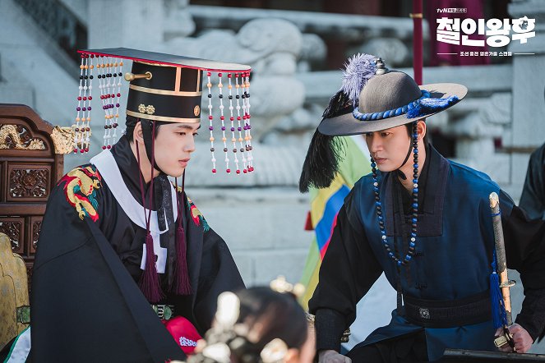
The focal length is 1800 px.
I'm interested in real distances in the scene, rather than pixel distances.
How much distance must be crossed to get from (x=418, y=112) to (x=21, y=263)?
2.10 metres

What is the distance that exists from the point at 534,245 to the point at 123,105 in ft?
17.9

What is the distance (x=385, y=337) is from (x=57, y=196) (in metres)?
1.53

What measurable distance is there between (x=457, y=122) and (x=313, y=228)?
180 inches

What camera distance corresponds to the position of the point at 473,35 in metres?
14.1

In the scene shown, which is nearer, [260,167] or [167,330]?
[167,330]

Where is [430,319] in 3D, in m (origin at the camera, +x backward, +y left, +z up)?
(-7.27, -0.64, -0.56)

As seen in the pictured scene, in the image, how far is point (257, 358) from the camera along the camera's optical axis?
416cm

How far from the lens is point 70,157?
478 inches

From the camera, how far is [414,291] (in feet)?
24.1

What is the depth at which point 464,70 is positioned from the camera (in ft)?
49.2

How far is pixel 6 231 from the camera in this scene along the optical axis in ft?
27.4

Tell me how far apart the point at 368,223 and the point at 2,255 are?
159cm

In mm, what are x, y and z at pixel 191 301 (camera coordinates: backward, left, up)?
(-7418, 331, -495)

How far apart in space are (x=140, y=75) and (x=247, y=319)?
308 cm

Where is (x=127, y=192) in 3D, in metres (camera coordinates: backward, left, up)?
(-7.16, 0.57, -0.04)

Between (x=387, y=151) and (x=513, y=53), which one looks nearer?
(x=387, y=151)

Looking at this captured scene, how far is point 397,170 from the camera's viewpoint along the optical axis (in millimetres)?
7383

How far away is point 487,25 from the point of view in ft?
48.1

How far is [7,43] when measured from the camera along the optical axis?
1226 centimetres
